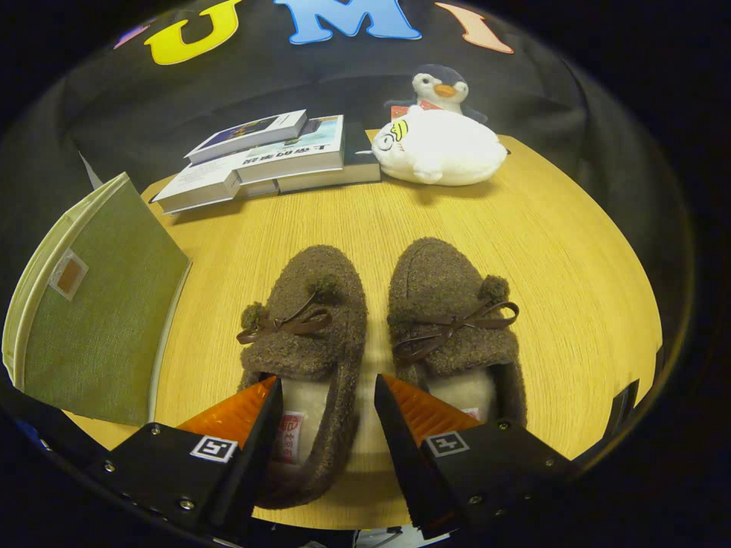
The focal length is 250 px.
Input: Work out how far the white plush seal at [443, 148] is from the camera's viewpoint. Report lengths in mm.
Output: 280 millimetres
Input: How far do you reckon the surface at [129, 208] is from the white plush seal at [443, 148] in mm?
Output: 386 millimetres
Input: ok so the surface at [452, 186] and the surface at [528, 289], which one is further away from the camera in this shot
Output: The surface at [452, 186]
